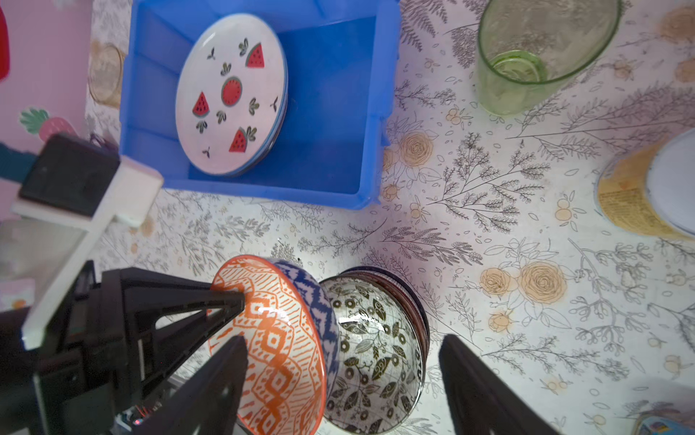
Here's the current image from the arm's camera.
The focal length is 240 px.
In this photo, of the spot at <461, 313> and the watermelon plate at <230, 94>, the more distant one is the watermelon plate at <230, 94>.
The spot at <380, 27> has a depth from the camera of 20.9 cm.
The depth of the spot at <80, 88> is 58.7 cm.
